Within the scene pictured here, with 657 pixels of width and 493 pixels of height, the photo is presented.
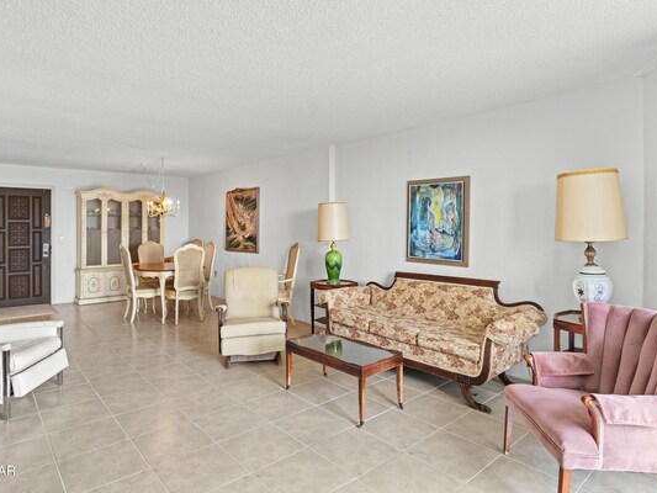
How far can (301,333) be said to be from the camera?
5.50 metres

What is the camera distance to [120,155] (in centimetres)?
634

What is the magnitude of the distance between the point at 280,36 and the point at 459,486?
2682mm

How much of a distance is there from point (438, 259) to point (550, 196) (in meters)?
1.24

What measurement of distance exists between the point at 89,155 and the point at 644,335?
6891 mm

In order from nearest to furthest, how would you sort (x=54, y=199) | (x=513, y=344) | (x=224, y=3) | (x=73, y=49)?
(x=224, y=3) → (x=73, y=49) → (x=513, y=344) → (x=54, y=199)

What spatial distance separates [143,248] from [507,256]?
6127mm

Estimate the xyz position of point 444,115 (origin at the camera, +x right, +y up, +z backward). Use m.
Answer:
(1.14, 1.29, -4.22)

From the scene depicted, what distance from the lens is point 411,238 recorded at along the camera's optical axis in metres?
4.74

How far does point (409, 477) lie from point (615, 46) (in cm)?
286

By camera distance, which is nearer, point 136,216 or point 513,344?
point 513,344

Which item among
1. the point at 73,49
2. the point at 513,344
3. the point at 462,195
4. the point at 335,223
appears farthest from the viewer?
the point at 335,223

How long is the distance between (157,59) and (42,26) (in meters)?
0.65

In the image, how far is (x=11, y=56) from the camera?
2688 millimetres

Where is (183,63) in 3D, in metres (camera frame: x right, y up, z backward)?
(-0.98, 1.23, -2.85)

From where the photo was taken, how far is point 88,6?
211cm

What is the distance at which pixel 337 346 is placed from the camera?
11.4 ft

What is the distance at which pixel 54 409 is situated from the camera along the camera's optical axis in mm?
3132

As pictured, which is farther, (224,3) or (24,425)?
(24,425)

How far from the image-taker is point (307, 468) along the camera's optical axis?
2.43 meters

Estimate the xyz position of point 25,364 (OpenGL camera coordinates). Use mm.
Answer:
(-2228, -864, -3075)

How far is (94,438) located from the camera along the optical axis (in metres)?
2.72

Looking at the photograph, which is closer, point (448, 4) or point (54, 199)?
point (448, 4)
